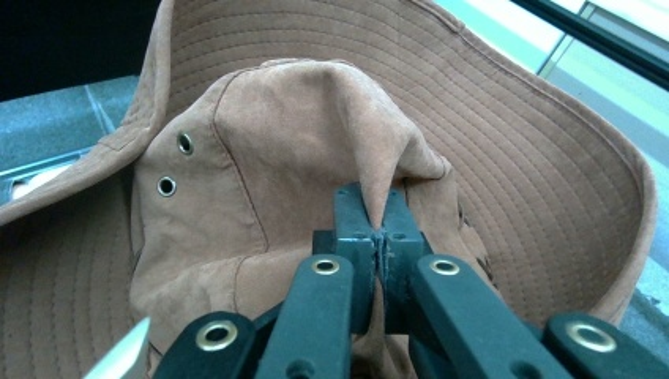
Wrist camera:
Prompt: Camera-wise, the spot at pixel column 41, row 116 or the spot at pixel column 650, row 92, which is closer?
Response: The spot at pixel column 650, row 92

Prompt: Give me the depth of the spot at pixel column 120, row 70. Measure in feet.
Response: 4.6 ft

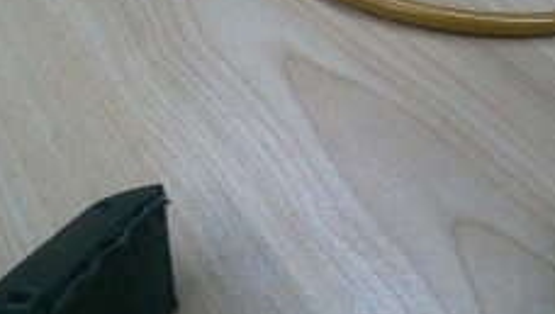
Prompt: Camera-wise, the spot at pixel column 264, row 62 or the spot at pixel column 176, row 227, which is closer?
Response: The spot at pixel column 176, row 227

Prompt: Give me the depth of the spot at pixel column 380, row 310. Measure in feet.
Response: 0.3 ft

